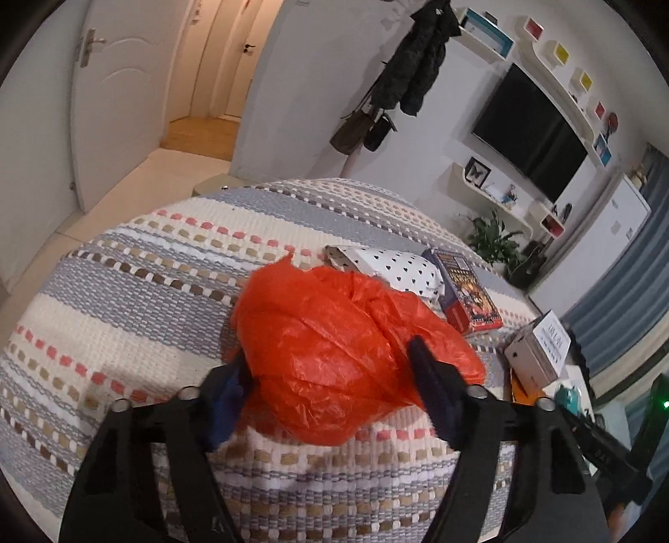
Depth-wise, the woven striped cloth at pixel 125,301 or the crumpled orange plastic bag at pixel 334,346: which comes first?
the crumpled orange plastic bag
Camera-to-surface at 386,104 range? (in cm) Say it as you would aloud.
ninety-four centimetres
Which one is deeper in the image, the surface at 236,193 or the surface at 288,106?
the surface at 288,106
